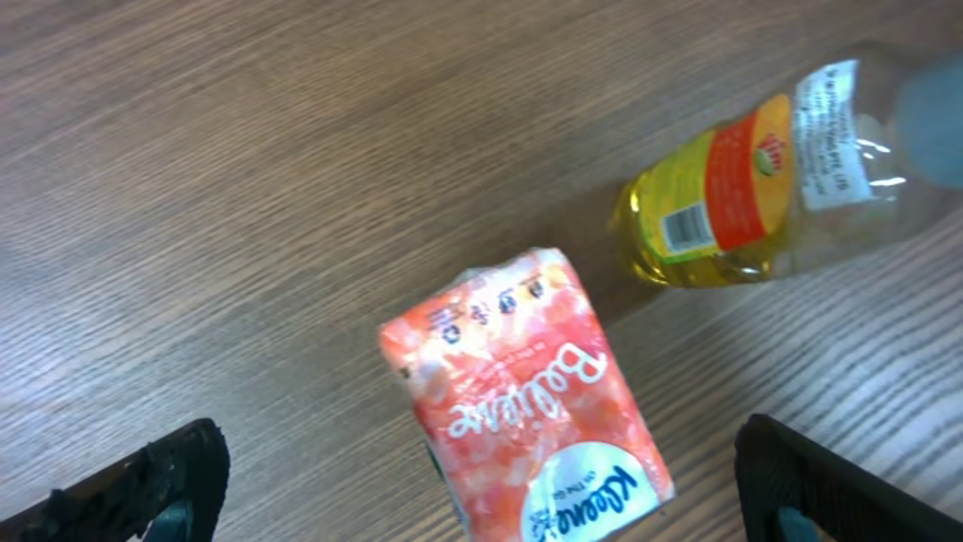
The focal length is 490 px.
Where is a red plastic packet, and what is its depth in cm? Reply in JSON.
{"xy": [500, 356], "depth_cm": 12.4}
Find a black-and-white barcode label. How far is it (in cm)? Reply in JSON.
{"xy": [831, 170], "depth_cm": 12.3}
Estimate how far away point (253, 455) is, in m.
0.217
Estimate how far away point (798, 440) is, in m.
0.078
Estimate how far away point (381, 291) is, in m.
0.231
